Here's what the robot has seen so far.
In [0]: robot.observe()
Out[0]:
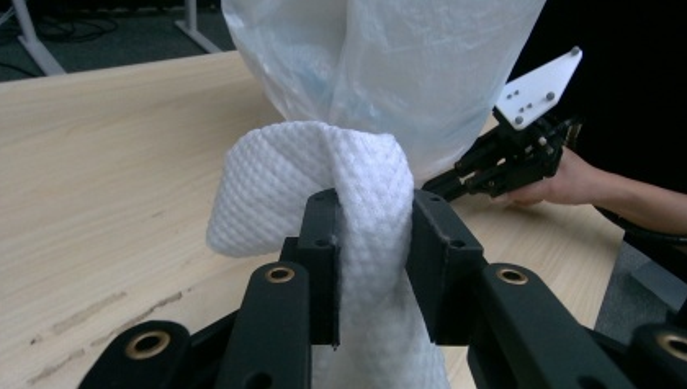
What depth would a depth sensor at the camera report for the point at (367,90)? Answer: Somewhere near 232 millimetres.
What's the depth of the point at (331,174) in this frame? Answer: It's roughly 123 millimetres from the lens.
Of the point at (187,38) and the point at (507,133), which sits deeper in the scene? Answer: That's the point at (187,38).
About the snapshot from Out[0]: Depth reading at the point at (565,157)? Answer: I'd estimate 376 millimetres.
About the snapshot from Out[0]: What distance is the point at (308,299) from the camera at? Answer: I'd say 63 millimetres.
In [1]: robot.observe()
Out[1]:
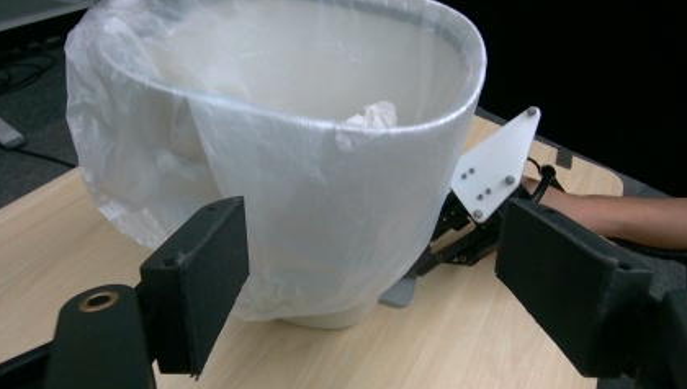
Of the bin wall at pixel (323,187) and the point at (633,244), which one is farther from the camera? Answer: The more distant is the point at (633,244).
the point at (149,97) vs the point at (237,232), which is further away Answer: The point at (149,97), I'd say.
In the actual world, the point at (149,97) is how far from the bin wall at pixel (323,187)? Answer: About 87 millimetres.
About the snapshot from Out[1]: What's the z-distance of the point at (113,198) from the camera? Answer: Somewhere near 205 millimetres.
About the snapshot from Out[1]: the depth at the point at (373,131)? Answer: It's about 145 millimetres away.
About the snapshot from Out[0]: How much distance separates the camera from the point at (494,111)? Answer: Approximately 335 millimetres.
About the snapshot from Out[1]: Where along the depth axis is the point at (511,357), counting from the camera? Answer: It's 331 millimetres away.
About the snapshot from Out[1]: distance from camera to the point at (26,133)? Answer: It's roughly 1448 millimetres from the lens.
